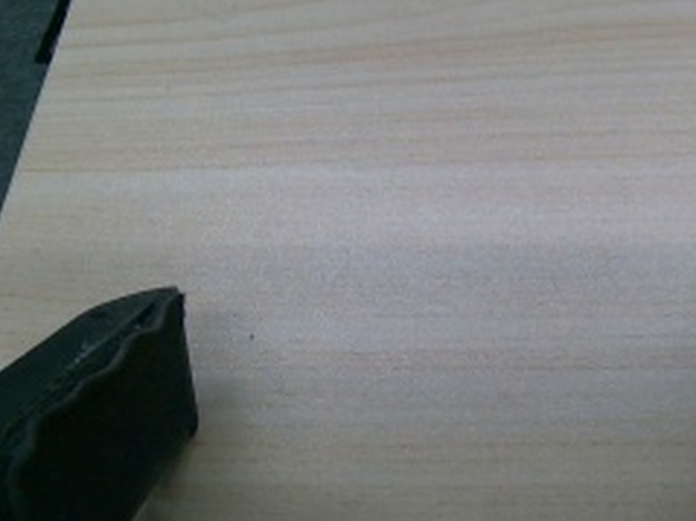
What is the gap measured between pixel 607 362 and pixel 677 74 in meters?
0.065

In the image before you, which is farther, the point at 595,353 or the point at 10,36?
the point at 10,36

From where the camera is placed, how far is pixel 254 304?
0.109m

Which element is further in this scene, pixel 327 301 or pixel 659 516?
pixel 327 301

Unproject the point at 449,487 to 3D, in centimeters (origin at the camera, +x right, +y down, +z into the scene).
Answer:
(1.5, 3.3, 9.0)

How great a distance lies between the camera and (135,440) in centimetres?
7.4

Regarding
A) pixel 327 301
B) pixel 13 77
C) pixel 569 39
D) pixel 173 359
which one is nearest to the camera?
pixel 173 359

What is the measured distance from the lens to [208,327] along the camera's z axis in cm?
10.9

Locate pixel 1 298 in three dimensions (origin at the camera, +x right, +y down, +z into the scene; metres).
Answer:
(-0.058, 0.007, 0.117)

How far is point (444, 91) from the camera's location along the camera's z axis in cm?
12.6

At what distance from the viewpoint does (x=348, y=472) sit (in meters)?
0.094

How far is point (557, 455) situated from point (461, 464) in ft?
0.047

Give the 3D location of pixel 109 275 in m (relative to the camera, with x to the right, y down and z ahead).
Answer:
(-0.040, 0.003, 0.116)

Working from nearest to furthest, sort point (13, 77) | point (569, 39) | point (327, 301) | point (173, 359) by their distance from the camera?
point (173, 359) < point (327, 301) < point (569, 39) < point (13, 77)

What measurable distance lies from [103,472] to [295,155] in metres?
0.071

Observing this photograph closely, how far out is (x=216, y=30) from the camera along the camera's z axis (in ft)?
0.466

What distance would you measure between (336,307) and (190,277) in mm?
26

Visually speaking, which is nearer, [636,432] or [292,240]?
[636,432]

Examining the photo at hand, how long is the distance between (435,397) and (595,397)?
0.082 feet

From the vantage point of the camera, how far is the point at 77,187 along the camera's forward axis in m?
0.126

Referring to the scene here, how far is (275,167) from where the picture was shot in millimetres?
123

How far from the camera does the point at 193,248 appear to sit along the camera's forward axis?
11.6 cm

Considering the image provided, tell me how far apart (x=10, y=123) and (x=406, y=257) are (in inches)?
37.96
